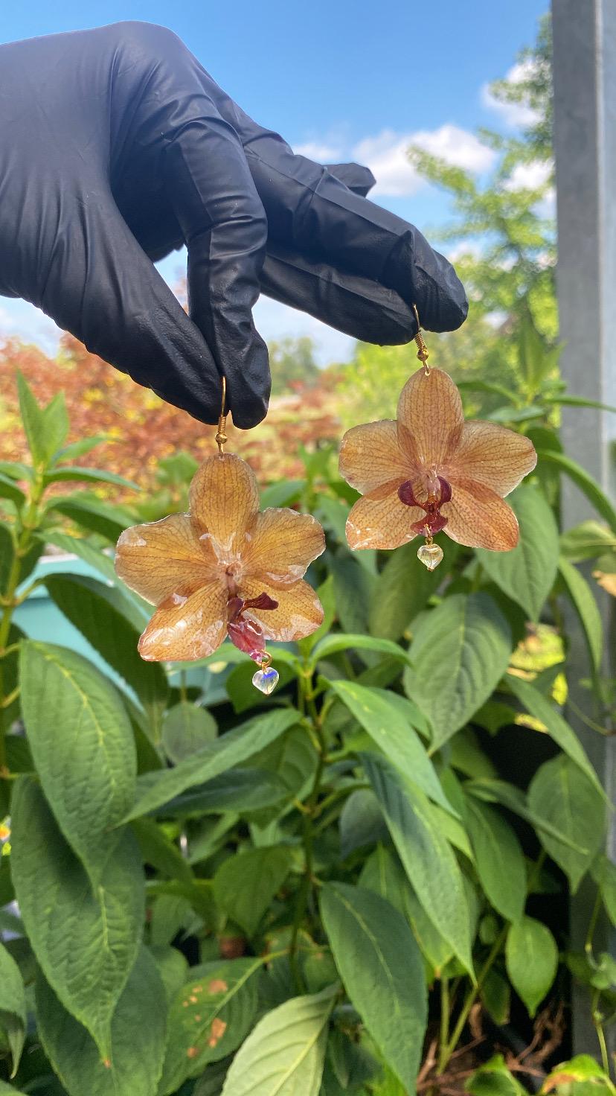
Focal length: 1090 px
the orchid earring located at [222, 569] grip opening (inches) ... 2.0
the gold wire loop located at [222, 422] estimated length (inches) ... 0.8
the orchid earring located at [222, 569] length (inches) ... 3.1
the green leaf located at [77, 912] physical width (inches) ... 1.6
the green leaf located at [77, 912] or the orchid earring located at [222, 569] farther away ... green leaf
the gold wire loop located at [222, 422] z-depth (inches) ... 11.0
